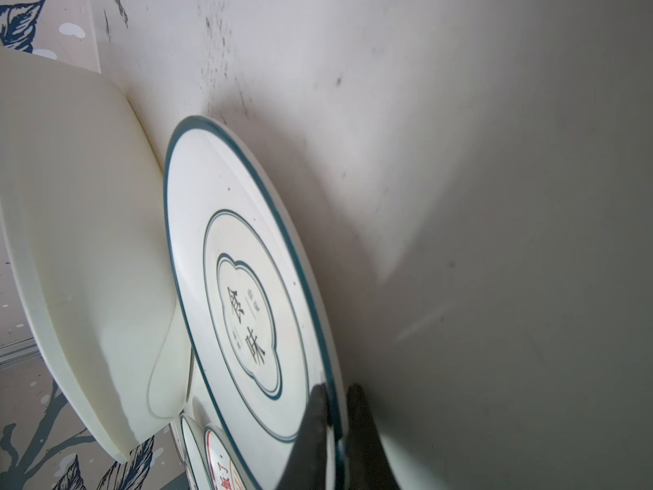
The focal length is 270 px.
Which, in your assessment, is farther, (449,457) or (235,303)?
(235,303)

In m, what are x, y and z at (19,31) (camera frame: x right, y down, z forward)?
(-0.414, -0.270, 0.386)

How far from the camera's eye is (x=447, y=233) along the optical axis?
0.060 m

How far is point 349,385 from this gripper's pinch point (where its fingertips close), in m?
0.007

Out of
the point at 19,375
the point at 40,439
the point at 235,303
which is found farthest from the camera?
the point at 19,375

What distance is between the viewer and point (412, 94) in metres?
0.059

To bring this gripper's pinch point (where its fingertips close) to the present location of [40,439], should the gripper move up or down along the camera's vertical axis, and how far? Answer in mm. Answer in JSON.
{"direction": "down", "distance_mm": 385}

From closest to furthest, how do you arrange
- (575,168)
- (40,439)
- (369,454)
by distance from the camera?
(575,168), (369,454), (40,439)

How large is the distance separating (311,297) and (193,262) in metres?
0.141

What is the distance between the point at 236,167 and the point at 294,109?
0.039 metres

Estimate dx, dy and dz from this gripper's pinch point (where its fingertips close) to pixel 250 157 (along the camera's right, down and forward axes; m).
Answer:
(-0.029, -0.078, 0.002)

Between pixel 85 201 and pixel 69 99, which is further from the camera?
pixel 69 99

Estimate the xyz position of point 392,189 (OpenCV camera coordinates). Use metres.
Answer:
(0.016, -0.013, 0.068)

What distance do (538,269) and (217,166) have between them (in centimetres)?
12.7

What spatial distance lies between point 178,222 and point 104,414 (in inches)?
6.61

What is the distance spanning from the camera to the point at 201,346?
22.3 cm

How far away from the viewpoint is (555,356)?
49mm

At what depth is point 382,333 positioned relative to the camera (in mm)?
82

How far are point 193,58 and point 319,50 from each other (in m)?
0.105

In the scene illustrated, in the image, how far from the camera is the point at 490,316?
0.056 metres

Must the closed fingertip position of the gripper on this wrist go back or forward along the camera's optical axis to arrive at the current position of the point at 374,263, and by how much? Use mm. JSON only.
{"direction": "back", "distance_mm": 17}

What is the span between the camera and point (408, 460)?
0.268 feet

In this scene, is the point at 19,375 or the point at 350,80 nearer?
the point at 350,80

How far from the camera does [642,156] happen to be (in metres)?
0.036

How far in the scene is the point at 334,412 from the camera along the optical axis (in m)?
0.079

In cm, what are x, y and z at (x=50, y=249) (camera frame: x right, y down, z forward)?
(-15.3, 0.2, 15.9)

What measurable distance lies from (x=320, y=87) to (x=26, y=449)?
3.412 feet
